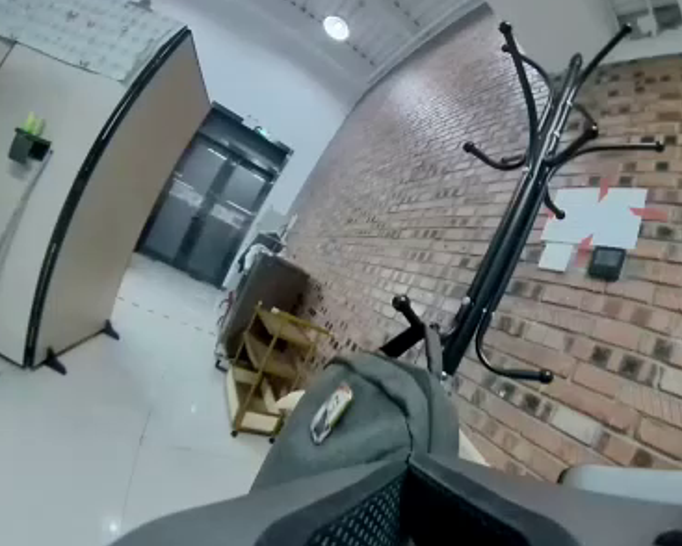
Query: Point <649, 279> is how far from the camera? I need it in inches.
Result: 15.2
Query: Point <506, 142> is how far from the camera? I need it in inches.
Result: 40.7
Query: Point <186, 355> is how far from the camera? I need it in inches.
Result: 76.3
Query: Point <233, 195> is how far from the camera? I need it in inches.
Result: 167.2
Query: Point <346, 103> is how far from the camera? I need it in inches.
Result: 183.8
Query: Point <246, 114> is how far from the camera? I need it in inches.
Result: 163.3
